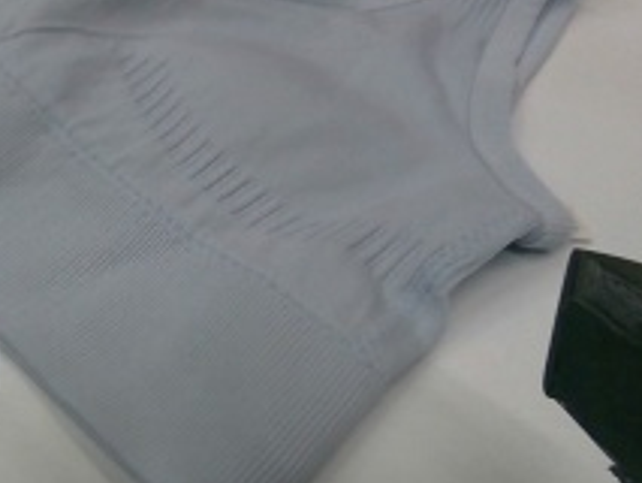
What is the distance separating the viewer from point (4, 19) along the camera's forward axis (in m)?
0.220

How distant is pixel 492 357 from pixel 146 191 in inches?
4.18

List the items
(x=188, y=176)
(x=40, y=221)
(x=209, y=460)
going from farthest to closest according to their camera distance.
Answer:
(x=188, y=176)
(x=40, y=221)
(x=209, y=460)

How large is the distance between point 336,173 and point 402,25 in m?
0.111

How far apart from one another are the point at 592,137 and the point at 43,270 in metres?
0.203

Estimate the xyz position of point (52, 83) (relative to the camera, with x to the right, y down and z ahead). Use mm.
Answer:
(-88, -52, 204)

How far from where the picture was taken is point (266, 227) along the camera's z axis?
0.626 ft

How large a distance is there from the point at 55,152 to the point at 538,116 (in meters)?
0.180

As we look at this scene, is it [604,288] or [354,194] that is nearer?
[604,288]

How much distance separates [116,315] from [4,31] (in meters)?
0.122

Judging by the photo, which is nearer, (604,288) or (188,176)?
(604,288)

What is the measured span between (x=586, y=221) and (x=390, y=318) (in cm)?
8.7

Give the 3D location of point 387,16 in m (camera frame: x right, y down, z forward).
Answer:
(0.028, -0.099, 0.297)

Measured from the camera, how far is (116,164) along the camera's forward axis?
194 millimetres

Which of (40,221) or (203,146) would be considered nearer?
(40,221)

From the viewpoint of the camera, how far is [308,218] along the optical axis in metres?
0.197

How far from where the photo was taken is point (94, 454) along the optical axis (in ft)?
0.467

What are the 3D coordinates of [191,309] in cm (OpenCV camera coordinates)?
(-3.4, 1.7, 16.6)

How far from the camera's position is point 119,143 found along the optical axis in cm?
20.0

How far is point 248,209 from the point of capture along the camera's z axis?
194 mm

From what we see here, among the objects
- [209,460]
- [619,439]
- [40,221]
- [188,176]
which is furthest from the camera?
[188,176]

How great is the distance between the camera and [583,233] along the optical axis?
0.221 metres

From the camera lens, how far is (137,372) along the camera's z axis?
151 millimetres
